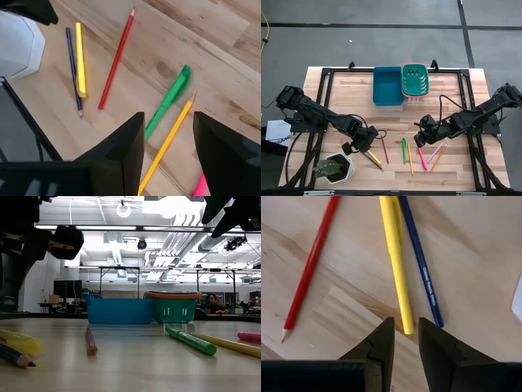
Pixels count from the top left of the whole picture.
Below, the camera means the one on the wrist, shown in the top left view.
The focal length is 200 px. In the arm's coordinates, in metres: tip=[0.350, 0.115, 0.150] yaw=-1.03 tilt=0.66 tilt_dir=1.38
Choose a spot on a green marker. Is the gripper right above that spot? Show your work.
Green marker: at (168, 100)
Where the gripper would land: (225, 109)
Offset right in the image ≈ -0.071 m
Offset up in the image ≈ 0.010 m
Image right, in the arm's axes = (cos(yaw), sin(yaw)) = (cos(-1.03), sin(-1.03)) = (0.515, -0.857)
Image up, in the arm's axes = (-sin(yaw), cos(yaw)) = (0.857, 0.515)
Move = offset right × image right + offset up × image up = -0.071 × (0.515, -0.857) + 0.010 × (0.857, 0.515) = (-0.028, 0.066) m
Target = tip + move = (0.350, 0.115) + (-0.028, 0.066) = (0.322, 0.181) m
Length of the move = √((-0.028)² + 0.066²) = 0.072 m
Lined up (within 0.02 m)? 0.072 ≥ 0.02, so no
